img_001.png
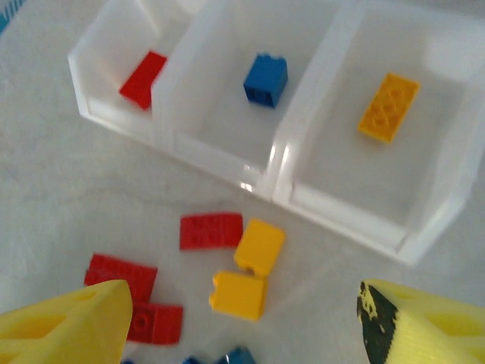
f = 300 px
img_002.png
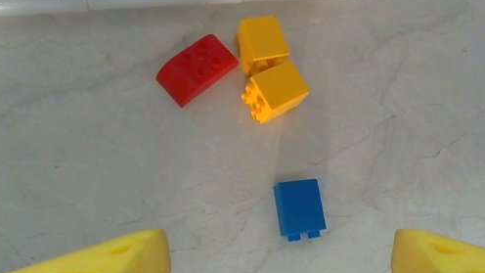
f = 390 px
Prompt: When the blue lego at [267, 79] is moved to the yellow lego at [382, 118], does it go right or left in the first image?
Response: right

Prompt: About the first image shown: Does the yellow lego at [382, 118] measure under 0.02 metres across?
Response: no

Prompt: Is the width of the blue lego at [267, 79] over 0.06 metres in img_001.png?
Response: no

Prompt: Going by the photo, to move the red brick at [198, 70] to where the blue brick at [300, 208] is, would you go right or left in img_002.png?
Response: right

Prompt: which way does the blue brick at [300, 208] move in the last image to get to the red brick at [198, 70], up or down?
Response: up

